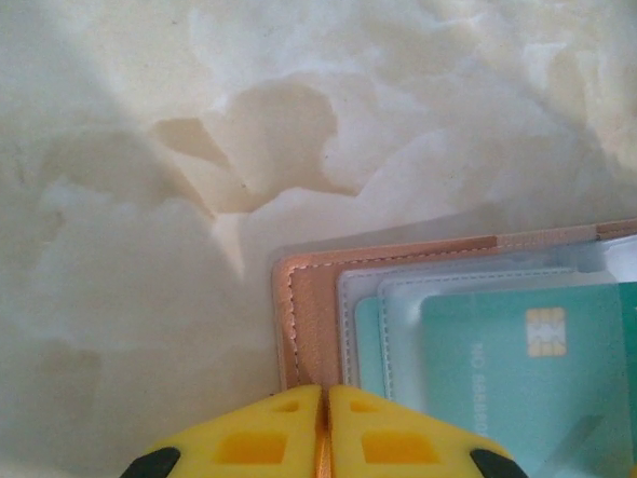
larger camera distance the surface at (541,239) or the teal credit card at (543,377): the surface at (541,239)
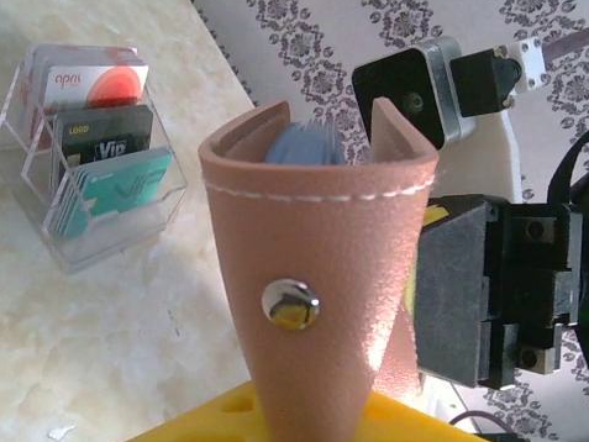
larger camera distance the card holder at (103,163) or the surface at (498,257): the card holder at (103,163)
